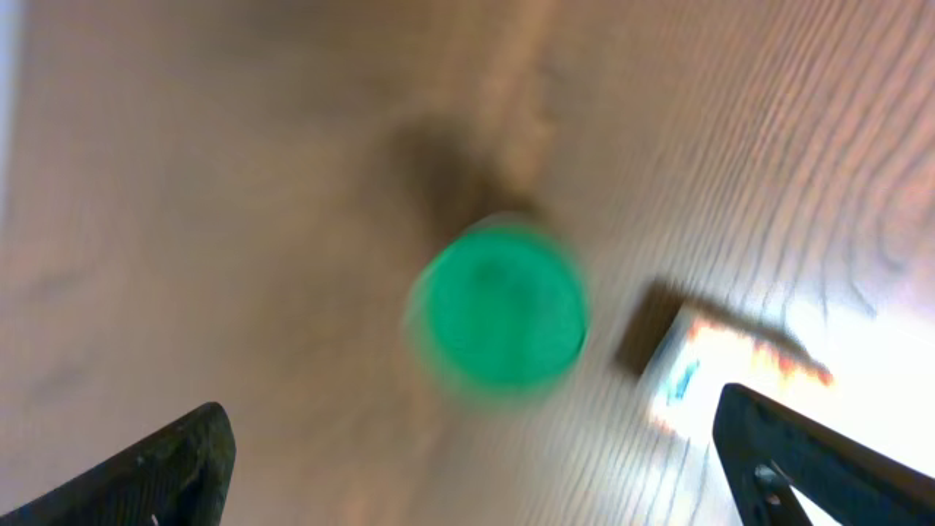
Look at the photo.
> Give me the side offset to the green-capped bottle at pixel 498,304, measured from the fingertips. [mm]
12 mm right
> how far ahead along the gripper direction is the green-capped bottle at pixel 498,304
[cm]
7.6 cm
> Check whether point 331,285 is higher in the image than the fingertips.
yes
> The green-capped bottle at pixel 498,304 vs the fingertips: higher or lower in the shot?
higher
